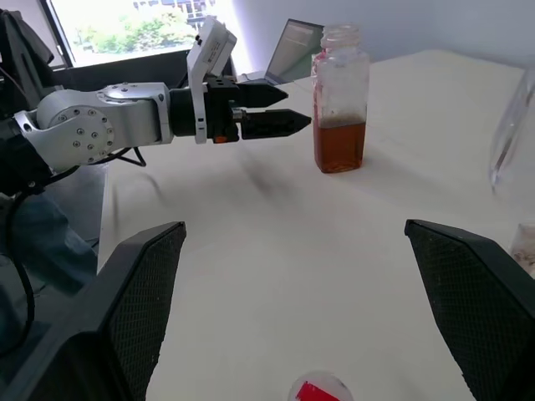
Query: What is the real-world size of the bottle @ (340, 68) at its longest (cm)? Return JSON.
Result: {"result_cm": 15.7}
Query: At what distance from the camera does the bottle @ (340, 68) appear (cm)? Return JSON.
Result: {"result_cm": 32.5}
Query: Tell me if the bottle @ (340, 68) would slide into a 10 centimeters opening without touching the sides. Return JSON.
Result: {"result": true}
